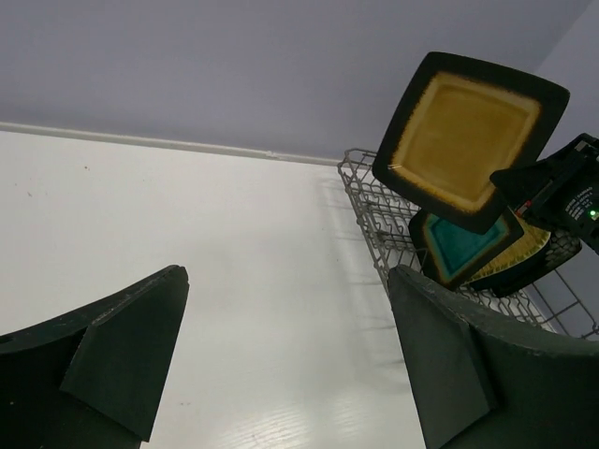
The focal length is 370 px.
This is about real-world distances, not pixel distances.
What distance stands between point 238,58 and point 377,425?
61.3 centimetres

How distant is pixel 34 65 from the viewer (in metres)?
0.54

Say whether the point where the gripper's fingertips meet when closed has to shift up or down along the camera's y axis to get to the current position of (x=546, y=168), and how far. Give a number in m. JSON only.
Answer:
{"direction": "up", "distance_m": 0.081}

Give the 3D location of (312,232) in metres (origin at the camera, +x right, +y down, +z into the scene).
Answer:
(0.018, 0.005, 0.673)

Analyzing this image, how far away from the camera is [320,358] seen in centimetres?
50.9

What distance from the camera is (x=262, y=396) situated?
1.462 ft

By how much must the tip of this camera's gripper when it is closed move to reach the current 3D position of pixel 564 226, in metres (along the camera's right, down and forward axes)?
(0.270, -0.019, 0.214)

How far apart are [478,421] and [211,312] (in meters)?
0.45

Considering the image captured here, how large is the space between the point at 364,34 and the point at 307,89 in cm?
14.3

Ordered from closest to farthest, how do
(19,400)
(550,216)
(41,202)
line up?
(19,400) → (550,216) → (41,202)

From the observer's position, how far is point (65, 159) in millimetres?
574

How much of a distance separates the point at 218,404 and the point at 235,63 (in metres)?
0.54

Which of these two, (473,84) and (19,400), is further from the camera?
(473,84)

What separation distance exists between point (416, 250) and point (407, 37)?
0.41 metres

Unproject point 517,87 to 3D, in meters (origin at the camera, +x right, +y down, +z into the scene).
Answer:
(0.259, -0.172, 0.436)

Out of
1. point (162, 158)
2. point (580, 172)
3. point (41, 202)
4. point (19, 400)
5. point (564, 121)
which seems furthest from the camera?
point (564, 121)

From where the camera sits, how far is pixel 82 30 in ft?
1.73

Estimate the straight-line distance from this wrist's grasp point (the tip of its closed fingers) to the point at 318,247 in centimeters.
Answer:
50.5

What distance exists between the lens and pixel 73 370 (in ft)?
0.25

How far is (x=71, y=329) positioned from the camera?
0.267 feet

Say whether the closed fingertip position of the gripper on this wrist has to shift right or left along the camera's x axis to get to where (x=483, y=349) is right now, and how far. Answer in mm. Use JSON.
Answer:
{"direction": "right", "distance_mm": 43}

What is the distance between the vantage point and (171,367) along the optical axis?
0.43 meters

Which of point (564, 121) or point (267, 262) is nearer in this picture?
point (267, 262)

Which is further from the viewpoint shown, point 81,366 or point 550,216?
point 550,216

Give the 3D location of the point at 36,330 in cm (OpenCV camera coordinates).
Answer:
(-6.1, 2.3, 8.2)

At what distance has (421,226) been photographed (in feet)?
2.44

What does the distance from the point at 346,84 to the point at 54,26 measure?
0.50 metres
